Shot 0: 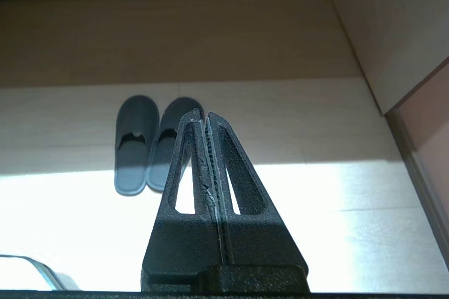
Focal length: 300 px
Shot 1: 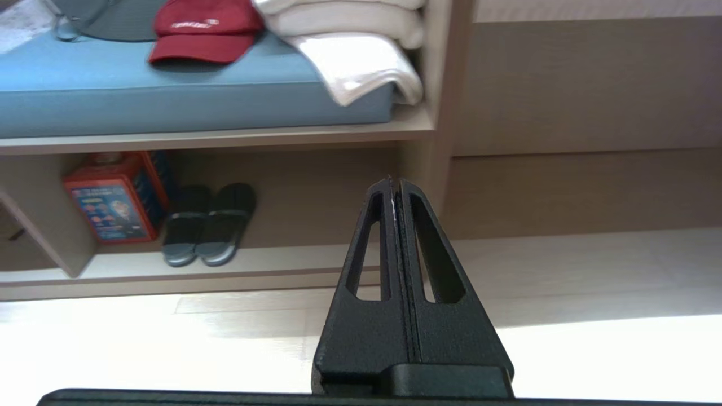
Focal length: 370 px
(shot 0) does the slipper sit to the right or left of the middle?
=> Left.
